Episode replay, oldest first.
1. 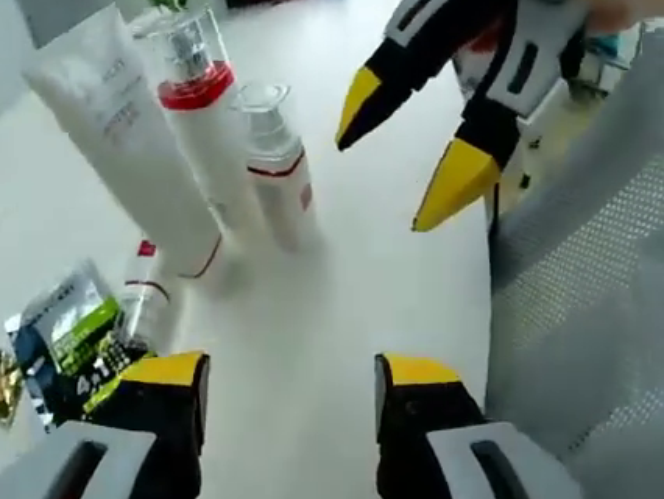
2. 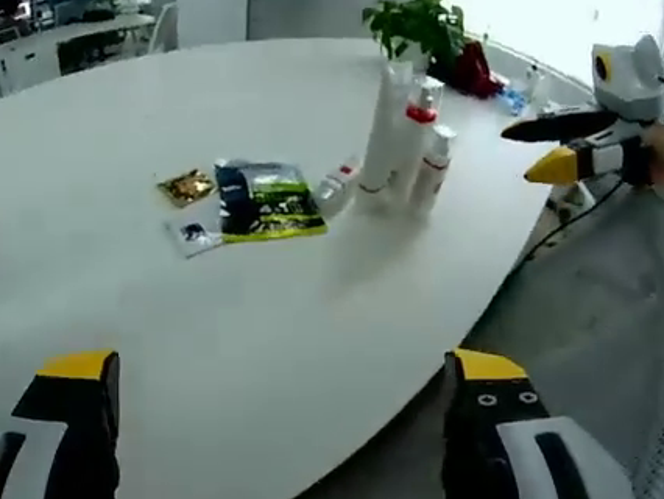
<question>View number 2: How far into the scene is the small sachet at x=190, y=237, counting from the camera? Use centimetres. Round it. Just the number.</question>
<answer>33</answer>
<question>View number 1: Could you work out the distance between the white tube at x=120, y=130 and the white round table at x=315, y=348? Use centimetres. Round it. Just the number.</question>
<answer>16</answer>
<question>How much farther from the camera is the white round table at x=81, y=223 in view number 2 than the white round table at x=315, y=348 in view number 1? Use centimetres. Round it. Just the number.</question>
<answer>11</answer>
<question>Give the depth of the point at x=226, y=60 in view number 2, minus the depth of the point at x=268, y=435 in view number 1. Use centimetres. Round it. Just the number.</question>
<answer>70</answer>
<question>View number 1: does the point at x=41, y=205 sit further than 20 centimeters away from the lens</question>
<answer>yes</answer>
